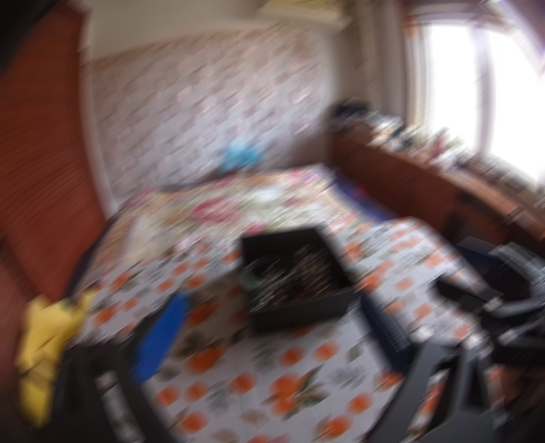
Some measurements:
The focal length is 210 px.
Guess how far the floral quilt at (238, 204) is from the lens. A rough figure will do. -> I'd estimate 1122 mm.
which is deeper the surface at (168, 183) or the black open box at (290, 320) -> The surface at (168, 183), I'd say.
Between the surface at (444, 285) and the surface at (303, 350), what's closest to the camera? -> The surface at (444, 285).
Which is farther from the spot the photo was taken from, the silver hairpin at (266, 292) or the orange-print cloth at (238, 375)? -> It's the silver hairpin.
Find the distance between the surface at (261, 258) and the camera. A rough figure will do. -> 313 mm or so.
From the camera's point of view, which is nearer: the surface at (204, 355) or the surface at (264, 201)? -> The surface at (204, 355) is closer to the camera.
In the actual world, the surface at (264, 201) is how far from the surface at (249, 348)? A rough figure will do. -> The distance is about 972 mm.
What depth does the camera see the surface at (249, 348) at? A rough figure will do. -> Roughly 212 mm from the viewpoint.
